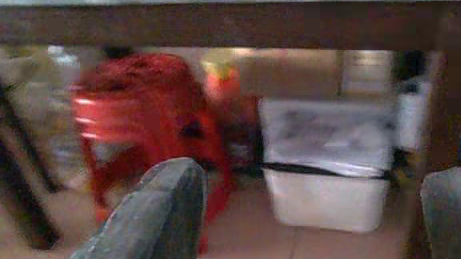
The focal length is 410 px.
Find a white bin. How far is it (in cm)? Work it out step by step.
Position in the image: (302, 192)
Edge pixels: (271, 196), (382, 206)
Size in the image = √((382 - 271)² + (206 - 196)²) = 111 px
Real size ≈ 29.1 cm
Depth = focal length · real size / size in the image = 410 · 29.1 / 111 = 107.5 cm
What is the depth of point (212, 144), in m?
1.137
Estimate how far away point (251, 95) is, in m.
1.191
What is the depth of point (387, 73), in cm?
110.1
